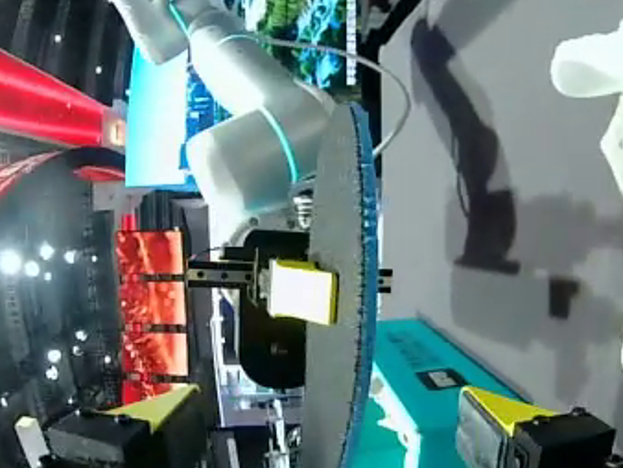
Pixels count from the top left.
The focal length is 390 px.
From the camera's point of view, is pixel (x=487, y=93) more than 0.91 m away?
No

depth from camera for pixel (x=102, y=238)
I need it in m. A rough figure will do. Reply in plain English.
The estimated depth of pixel (x=102, y=238) from the camera is 6.12 m.

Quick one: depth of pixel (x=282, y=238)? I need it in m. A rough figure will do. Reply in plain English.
The z-distance from the camera to pixel (x=282, y=238) is 0.26 m.

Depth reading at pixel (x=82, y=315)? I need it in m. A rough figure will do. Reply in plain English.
Looking through the camera, pixel (x=82, y=315) is about 5.59 m away.

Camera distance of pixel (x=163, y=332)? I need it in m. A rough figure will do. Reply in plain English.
In camera coordinates, pixel (x=163, y=332) has a depth of 6.27 m.

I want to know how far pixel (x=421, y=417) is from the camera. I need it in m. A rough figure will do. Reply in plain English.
Pixel (x=421, y=417) sits 0.36 m from the camera.

